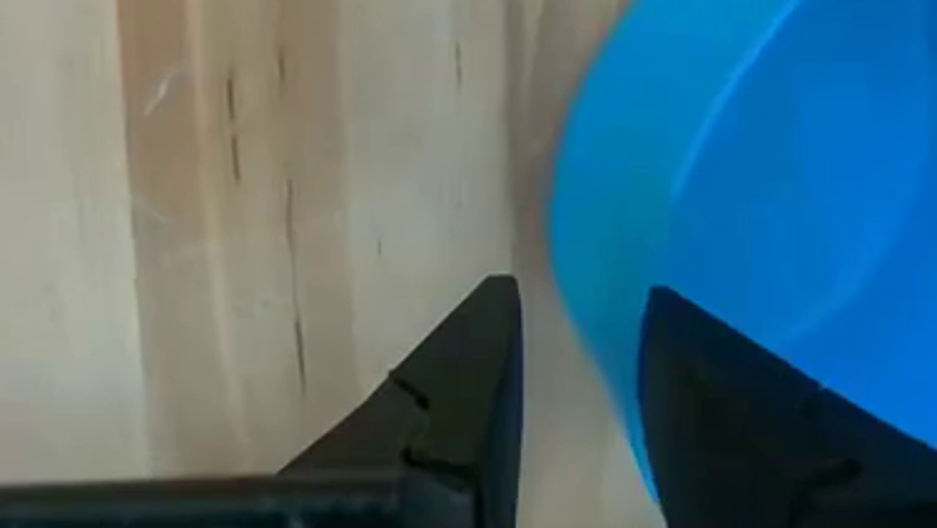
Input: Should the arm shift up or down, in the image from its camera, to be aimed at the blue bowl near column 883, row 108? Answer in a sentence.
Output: Go up.
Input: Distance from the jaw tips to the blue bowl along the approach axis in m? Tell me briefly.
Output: 0.063 metres along the approach axis.
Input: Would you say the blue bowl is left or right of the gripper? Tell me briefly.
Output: Going by the photo, right.
